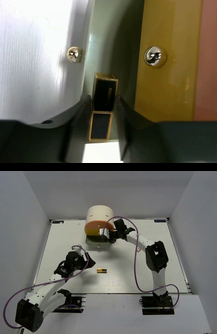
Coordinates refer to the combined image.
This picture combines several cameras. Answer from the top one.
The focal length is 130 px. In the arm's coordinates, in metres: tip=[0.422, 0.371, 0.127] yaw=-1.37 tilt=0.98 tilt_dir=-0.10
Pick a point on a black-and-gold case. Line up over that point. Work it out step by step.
Black-and-gold case: at (103, 101)
Spot straight below the gripper: (102, 98)
Gap right in the image ≈ -0.004 m
Gap up in the image ≈ -0.002 m
Image right, in the arm's axes = (cos(yaw), sin(yaw)) = (cos(-1.37), sin(-1.37)) = (0.199, -0.980)
Image up, in the arm's axes = (-sin(yaw), cos(yaw)) = (0.980, 0.199)
Move = gap right × image right + gap up × image up = -0.004 × (0.199, -0.980) + (-0.002) × (0.980, 0.199) = (-0.003, 0.004) m
New position = tip + move = (0.422, 0.371) + (-0.003, 0.004) = (0.419, 0.375) m
Distance to move = √((-0.003)² + 0.004²) = 0.005 m
Lined up before moving (within 0.02 m)? 0.005 < 0.02, so yes
